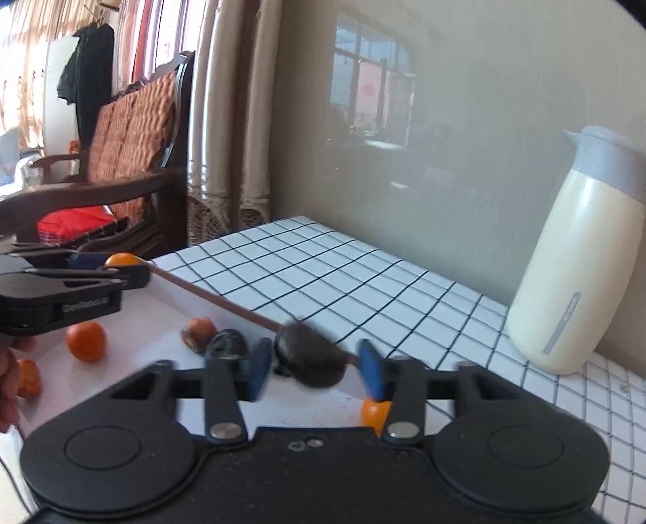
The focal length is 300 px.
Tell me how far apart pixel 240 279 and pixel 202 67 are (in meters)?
0.47

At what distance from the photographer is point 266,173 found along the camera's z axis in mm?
605

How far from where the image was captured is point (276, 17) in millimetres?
429

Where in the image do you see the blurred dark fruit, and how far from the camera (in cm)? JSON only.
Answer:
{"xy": [309, 359], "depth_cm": 12.4}

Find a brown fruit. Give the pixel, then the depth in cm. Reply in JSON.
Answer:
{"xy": [198, 329], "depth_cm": 25.0}

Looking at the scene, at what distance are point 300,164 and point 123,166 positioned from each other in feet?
2.38

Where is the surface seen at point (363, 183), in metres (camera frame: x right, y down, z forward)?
(0.083, -0.161, 0.516)

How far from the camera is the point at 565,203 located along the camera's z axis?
226mm

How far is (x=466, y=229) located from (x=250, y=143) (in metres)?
0.43

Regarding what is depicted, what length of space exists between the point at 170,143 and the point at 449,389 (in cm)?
79.4

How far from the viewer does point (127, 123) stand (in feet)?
3.00

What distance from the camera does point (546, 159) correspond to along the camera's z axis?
298 mm

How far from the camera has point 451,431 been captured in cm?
5.3

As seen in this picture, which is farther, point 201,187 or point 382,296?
point 201,187

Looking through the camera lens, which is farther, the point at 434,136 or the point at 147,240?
the point at 147,240

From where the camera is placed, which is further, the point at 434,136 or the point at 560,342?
the point at 434,136

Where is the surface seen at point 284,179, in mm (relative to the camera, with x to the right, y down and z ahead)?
(-70, -207, 638)

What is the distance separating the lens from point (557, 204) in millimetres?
243

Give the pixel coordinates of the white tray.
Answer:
(141, 362)

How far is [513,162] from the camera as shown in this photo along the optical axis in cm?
33.4
